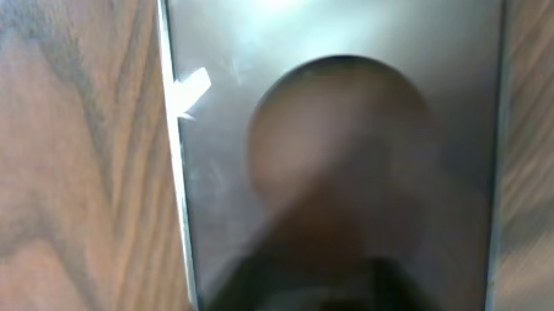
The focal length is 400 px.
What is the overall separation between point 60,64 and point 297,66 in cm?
10.2

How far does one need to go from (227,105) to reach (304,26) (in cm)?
5.2

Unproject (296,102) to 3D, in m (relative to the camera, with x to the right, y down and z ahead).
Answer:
(0.010, -0.026, 0.196)

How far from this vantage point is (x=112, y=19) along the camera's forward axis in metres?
0.17

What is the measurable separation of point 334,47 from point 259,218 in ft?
0.35

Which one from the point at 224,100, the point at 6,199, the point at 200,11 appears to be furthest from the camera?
the point at 6,199

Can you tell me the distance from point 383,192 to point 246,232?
8.5cm

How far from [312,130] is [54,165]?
0.13m

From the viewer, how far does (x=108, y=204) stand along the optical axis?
0.727 ft

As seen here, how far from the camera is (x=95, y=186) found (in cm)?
21.5

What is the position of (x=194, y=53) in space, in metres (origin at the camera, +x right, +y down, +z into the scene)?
(-0.036, -0.045, 0.179)

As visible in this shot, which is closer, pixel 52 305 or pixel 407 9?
pixel 407 9

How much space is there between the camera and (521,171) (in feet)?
0.79

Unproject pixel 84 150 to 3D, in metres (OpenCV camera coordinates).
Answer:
(-0.092, -0.003, 0.203)

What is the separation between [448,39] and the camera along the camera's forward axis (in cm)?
18.5

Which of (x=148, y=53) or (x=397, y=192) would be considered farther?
(x=397, y=192)

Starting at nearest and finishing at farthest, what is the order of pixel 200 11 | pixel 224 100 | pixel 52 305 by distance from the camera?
pixel 200 11, pixel 224 100, pixel 52 305

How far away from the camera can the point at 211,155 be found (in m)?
0.21

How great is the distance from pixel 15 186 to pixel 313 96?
15.2 cm

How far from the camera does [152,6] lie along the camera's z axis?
16.9cm

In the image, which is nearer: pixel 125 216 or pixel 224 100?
pixel 224 100

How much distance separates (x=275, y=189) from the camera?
0.23 meters

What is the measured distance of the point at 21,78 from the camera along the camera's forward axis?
181 millimetres
